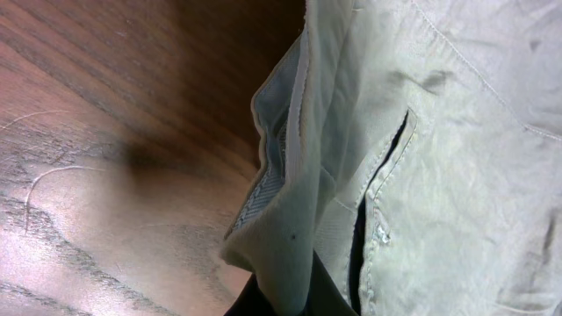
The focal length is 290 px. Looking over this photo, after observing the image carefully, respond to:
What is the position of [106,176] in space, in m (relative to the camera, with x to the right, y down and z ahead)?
(-0.079, 0.008, 0.126)

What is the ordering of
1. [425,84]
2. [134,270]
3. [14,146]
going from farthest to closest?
[425,84] > [134,270] > [14,146]

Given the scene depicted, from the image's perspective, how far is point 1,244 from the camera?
0.113 m

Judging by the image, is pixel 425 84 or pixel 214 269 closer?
pixel 214 269

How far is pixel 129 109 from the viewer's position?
12.7 centimetres

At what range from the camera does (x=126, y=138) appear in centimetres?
12.8

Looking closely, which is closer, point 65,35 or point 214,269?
point 65,35

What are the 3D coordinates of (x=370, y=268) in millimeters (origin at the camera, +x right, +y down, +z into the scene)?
(62, 78, 202)

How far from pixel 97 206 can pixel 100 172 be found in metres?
0.015

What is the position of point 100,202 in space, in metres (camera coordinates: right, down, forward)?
(-0.082, 0.020, 0.126)

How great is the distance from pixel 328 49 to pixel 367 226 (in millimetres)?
119

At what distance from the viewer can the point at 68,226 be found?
4.80 inches

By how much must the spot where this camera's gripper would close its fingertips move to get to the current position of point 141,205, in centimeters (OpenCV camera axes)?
(-6.6, -1.1, 3.9)

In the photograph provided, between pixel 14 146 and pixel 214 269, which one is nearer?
pixel 14 146

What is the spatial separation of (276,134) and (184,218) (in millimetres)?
63

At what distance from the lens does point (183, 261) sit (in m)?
0.145

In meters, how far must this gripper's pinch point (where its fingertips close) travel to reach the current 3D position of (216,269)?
0.073

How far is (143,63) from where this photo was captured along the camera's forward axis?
0.127 m

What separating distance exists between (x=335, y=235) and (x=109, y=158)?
135 mm

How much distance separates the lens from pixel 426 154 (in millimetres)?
212

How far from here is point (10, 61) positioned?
10.8 centimetres

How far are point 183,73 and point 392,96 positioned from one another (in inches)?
5.27

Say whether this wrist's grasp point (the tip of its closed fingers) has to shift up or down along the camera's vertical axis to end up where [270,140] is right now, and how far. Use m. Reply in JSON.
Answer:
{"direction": "up", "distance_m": 0.043}

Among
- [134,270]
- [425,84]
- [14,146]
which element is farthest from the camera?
[425,84]

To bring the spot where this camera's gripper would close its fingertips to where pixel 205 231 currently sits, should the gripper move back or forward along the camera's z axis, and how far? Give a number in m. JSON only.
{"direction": "forward", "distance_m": 0.053}

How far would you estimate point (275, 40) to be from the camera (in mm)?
153

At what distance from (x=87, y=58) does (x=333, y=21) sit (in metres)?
0.122
